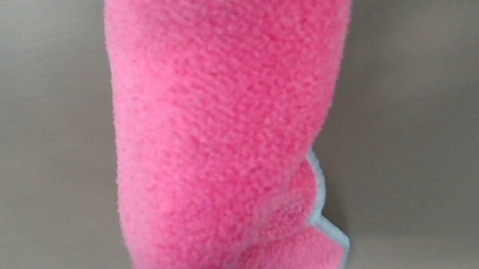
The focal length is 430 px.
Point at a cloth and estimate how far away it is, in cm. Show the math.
Location: (227, 73)
Edge pixels: (113, 106), (330, 106)
Apparent size = 330 - 113 = 217 px
Physical size ≈ 6.1 cm
Depth = focal length × physical size / apparent size = 430 × 6.1 / 217 = 12.1 cm
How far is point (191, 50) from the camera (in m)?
0.11
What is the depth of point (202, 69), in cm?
11.2
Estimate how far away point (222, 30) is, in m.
0.11
